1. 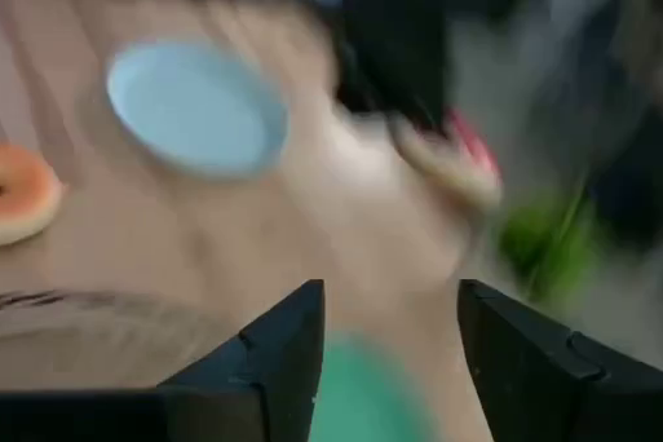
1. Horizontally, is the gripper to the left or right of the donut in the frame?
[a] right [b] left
[a]
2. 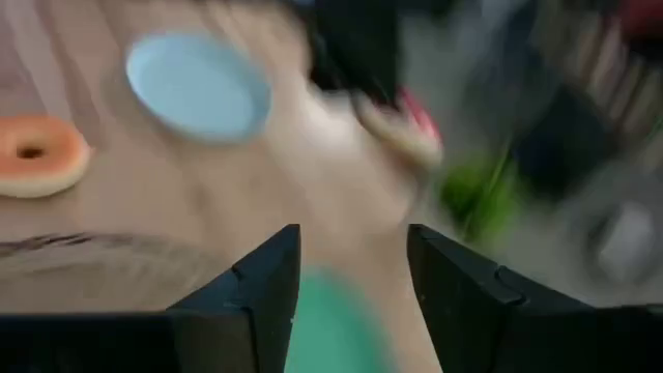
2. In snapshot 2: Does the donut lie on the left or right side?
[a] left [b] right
[a]
